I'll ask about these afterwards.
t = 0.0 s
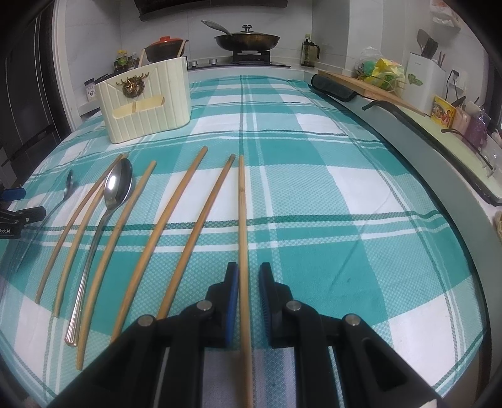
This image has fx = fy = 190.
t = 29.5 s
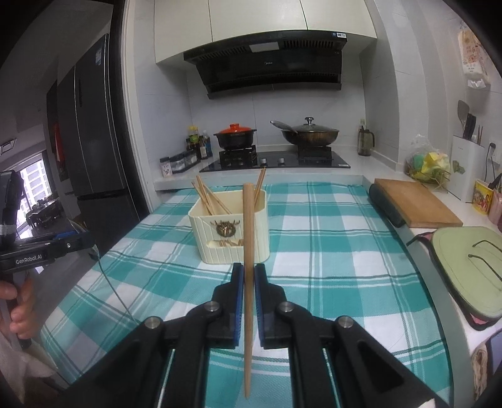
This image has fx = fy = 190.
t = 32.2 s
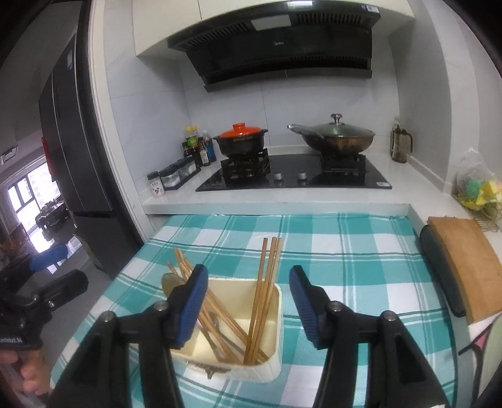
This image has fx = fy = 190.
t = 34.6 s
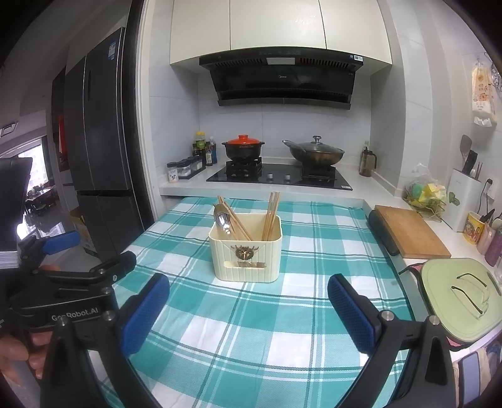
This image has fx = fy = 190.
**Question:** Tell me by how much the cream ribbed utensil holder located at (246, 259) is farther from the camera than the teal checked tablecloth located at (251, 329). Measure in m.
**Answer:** 0.083 meters

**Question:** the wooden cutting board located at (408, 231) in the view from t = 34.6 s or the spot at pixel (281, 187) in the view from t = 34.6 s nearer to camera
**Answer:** the wooden cutting board located at (408, 231) in the view from t = 34.6 s

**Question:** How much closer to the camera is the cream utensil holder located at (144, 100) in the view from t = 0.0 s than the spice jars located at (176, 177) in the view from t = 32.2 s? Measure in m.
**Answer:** 0.609 meters

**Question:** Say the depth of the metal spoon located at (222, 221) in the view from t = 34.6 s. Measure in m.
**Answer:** 0.472 meters

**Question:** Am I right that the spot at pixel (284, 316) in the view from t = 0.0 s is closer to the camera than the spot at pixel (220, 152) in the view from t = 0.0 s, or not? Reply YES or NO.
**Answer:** YES

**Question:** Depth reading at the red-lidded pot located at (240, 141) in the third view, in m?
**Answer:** 0.743 meters

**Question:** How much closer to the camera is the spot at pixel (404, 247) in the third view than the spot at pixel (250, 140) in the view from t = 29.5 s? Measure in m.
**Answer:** 0.652 meters

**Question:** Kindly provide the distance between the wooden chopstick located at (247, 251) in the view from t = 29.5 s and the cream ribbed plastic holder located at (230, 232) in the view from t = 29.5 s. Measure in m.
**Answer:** 0.257 meters

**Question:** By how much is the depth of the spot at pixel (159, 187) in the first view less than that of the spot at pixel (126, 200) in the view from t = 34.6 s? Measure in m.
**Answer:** 0.795 meters

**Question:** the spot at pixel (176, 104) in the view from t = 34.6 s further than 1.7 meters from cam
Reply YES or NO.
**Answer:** NO

